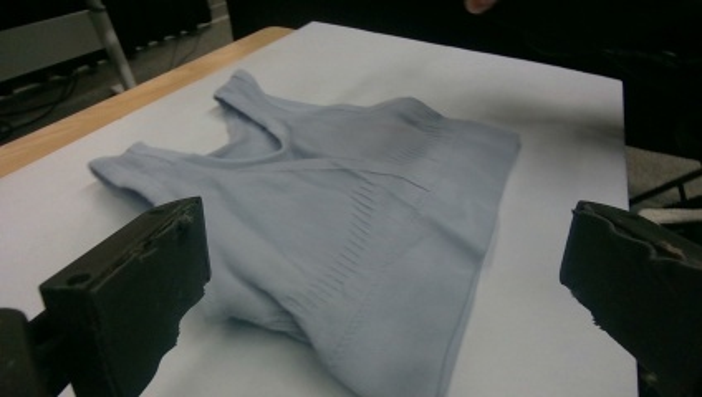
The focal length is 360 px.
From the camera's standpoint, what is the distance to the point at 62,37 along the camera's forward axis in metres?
1.44

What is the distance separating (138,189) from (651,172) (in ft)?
5.53

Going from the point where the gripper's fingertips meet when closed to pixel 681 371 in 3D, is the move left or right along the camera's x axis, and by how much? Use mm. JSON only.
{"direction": "right", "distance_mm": 48}

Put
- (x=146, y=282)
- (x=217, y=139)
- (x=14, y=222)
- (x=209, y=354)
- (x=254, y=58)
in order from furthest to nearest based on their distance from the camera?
1. (x=254, y=58)
2. (x=217, y=139)
3. (x=14, y=222)
4. (x=209, y=354)
5. (x=146, y=282)

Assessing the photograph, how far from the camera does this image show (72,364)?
0.183 ft

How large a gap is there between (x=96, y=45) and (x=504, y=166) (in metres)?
1.86

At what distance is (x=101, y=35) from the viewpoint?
1531 mm

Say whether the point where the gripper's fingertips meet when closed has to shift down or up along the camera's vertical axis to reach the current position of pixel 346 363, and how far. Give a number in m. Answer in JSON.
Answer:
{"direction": "down", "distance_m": 0.078}

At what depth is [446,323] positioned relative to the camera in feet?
0.74

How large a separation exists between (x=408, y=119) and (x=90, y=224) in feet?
1.00

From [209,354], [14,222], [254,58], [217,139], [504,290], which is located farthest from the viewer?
[254,58]

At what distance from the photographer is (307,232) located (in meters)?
0.24

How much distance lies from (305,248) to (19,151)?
14.86 inches

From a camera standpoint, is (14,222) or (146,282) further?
(14,222)

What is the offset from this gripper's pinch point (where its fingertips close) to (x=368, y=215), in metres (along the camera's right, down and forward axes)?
(0.003, 0.005, 0.141)

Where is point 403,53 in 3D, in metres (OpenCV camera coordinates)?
(0.082, -0.230, 0.567)

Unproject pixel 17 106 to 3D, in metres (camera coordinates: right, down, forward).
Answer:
(-1.514, -0.419, 1.620)

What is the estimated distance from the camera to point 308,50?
578mm

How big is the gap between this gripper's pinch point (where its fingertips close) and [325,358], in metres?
0.11

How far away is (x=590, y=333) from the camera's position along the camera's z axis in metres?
0.22

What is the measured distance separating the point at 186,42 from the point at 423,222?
242.5 centimetres

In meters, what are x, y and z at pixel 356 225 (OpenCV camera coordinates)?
(0.004, 0.019, 0.249)

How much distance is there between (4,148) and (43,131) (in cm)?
4.1

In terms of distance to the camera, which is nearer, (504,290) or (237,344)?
(237,344)

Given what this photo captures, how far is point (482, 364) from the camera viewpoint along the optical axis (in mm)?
208

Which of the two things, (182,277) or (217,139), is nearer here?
(182,277)

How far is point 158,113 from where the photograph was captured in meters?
0.41
